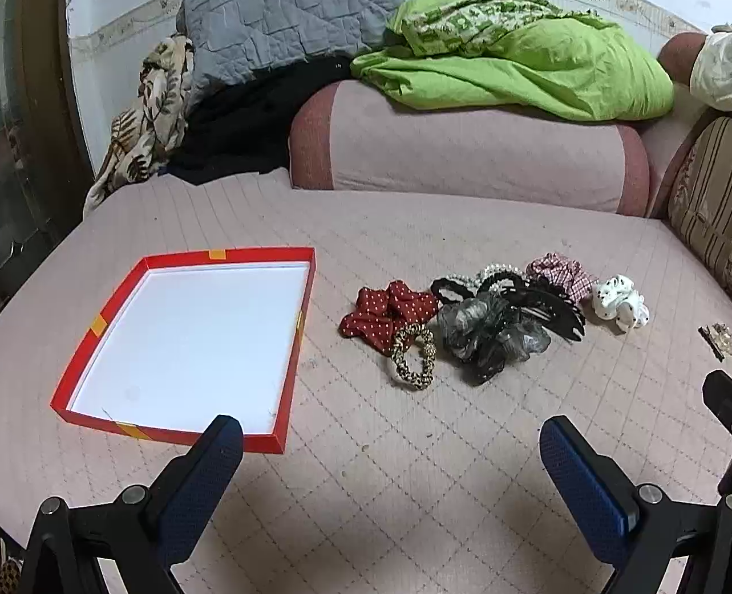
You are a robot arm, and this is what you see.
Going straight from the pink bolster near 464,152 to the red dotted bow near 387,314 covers forty-three centimetres.
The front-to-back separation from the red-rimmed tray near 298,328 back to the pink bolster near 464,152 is twenty-nine centimetres.
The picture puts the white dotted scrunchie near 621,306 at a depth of thirty-two centimetres.
